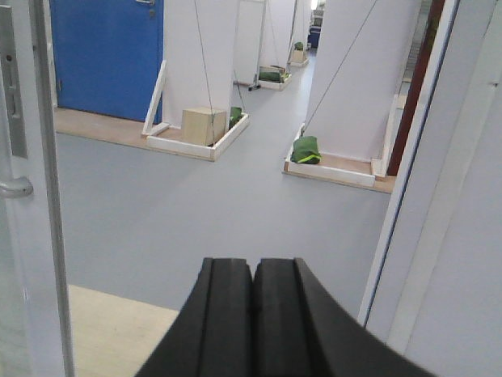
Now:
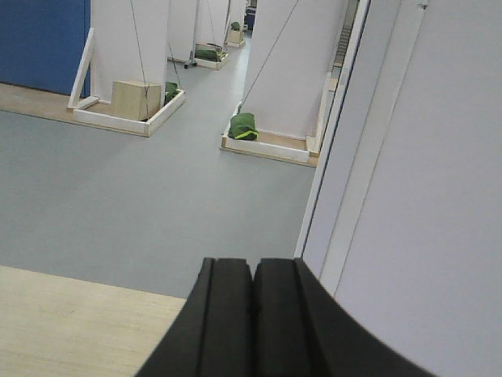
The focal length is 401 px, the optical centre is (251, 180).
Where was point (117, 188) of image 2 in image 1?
[185, 213]
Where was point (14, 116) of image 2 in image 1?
[96, 143]
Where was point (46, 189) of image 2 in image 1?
[122, 214]
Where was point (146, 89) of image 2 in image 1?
[213, 116]
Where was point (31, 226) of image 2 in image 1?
[109, 250]
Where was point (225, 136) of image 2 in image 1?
[287, 160]
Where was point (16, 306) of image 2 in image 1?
[94, 328]
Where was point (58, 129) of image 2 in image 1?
[133, 154]
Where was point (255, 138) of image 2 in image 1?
[317, 162]
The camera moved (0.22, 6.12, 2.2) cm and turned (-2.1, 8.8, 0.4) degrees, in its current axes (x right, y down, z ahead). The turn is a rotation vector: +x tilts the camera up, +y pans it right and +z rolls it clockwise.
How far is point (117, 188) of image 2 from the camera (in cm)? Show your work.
Match in image 1: (185, 213)
Lens distortion: small
Corrected for the turn = (185, 213) rotated by (2.1, -8.8, -0.4) degrees = (120, 200)
Disparity in y = 200 − 188 = 12 px
Pixels from centre = 200 − 180 = 20 px
Depth = (focal length × move down − pixels from centre × move ahead) / disparity = (401 × 6.12 − 20 × 2.2) / 12 = (2454.12 − 44) / 12 = 2410.12 / 12 = 200.8 cm
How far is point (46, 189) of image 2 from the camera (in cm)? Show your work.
Match in image 1: (122, 214)
Lens distortion: small
Corrected for the turn = (122, 214) rotated by (2.1, -8.8, -0.4) degrees = (51, 202)
Disparity in y = 202 − 189 = 13 px
Pixels from centre = 202 − 180 = 22 px
Depth = (focal length × move down − pixels from centre × move ahead) / disparity = (401 × 6.12 − 22 × 2.2) / 13 = (2454.12 − 48.4) / 13 = 2405.72 / 13 = 185.1 cm
